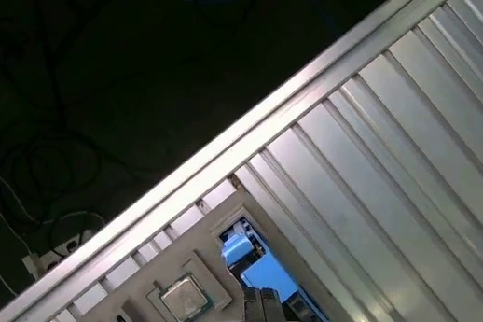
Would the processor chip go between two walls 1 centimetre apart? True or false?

False

